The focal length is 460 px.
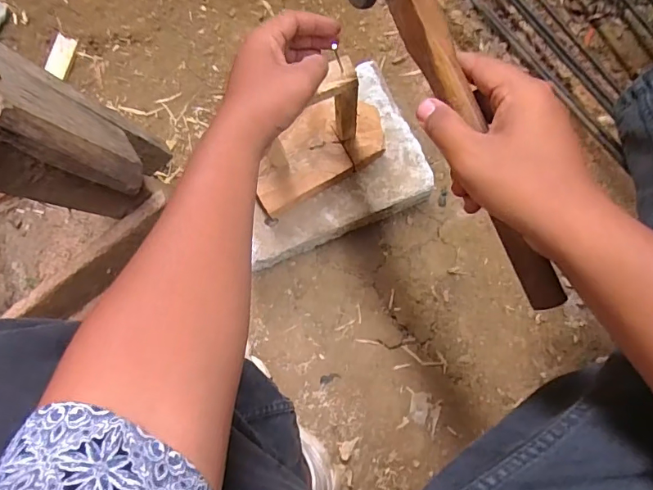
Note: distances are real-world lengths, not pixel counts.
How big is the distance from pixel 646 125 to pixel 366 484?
1.767 feet

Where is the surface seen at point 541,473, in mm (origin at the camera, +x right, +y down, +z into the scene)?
(132, 140, 285)

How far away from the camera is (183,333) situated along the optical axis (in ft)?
0.794

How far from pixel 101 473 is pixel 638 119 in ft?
1.913

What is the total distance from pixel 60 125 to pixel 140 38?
443 mm

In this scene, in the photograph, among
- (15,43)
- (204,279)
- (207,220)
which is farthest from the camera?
(15,43)

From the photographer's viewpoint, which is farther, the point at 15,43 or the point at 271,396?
the point at 15,43

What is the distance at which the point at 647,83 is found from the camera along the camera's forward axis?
0.512 metres

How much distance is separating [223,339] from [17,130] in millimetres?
267

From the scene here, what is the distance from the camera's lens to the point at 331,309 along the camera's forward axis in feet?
2.155

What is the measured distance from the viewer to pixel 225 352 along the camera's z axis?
25.8cm

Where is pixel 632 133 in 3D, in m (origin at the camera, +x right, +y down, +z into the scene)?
(0.338, -0.123, 0.512)

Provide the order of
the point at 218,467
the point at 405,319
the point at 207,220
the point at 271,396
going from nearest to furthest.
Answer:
the point at 218,467 < the point at 207,220 < the point at 271,396 < the point at 405,319

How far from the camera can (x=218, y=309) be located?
26.4cm

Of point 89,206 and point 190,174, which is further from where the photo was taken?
point 89,206

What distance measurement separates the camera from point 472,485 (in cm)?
29.9

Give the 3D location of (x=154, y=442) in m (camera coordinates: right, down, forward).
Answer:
(-0.077, 0.088, 0.209)

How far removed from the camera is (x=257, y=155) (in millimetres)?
361

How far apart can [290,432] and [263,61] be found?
40.1 cm

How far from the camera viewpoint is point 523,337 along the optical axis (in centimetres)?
61.8

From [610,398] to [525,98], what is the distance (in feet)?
0.643

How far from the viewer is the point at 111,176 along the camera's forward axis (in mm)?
483

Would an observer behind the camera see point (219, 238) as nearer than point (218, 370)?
No
